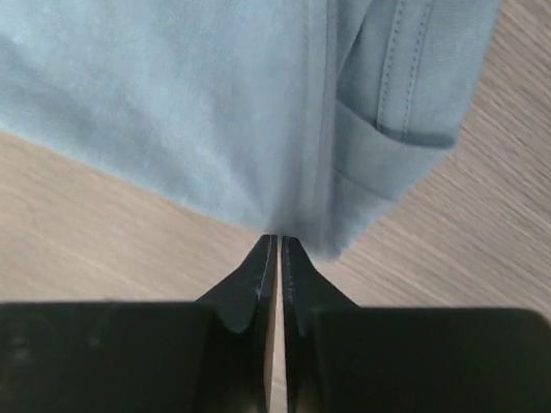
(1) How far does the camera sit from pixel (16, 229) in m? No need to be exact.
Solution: approximately 0.19m
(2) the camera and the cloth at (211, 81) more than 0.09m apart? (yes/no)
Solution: yes
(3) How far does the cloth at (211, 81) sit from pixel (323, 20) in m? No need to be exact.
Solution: approximately 0.04m
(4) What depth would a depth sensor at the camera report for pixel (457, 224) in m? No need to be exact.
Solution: approximately 0.16m
